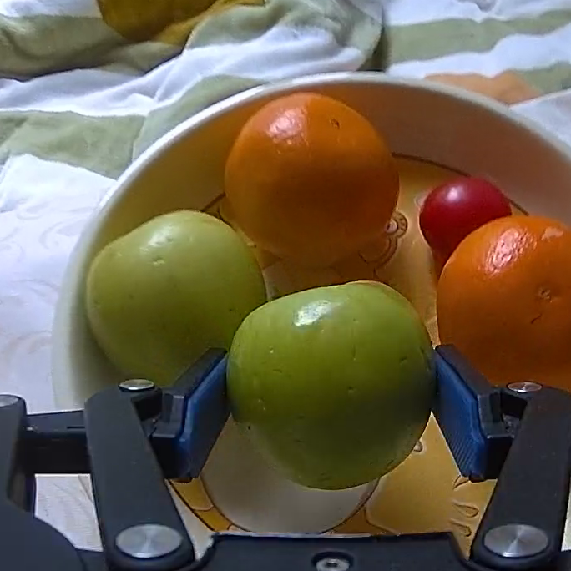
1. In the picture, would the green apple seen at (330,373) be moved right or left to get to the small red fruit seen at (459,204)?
right
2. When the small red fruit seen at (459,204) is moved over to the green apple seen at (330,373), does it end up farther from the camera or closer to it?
closer
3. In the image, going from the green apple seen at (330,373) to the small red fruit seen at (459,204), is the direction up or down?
up
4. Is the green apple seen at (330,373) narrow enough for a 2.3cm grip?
no
